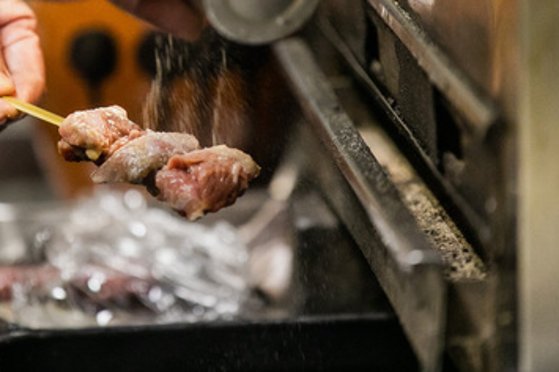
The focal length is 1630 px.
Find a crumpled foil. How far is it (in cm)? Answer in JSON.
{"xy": [134, 268], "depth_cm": 107.9}
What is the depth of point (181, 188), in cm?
71.4
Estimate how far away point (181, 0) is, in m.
0.762
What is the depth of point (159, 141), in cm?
71.8
